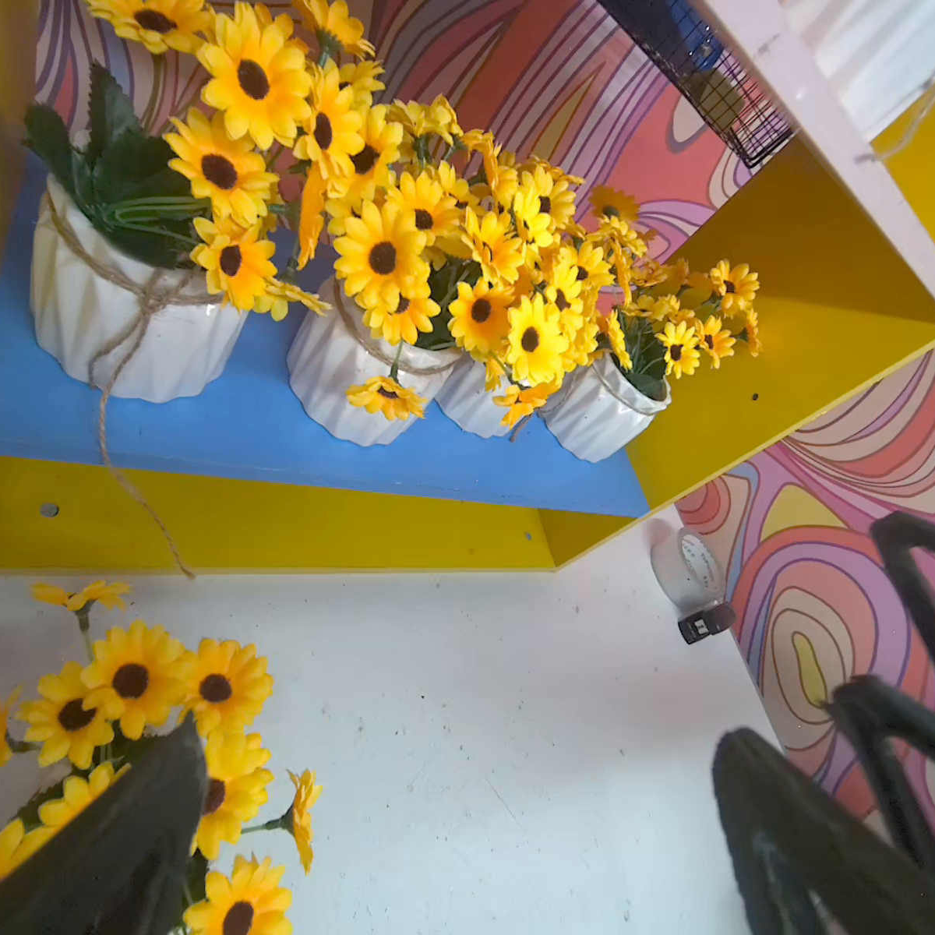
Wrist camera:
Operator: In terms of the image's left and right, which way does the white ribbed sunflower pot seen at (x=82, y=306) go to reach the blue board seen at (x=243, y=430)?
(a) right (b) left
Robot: (a)
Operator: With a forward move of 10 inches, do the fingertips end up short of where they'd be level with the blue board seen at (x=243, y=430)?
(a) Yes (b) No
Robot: (b)
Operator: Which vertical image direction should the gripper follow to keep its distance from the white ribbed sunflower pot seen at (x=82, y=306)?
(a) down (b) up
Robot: (a)
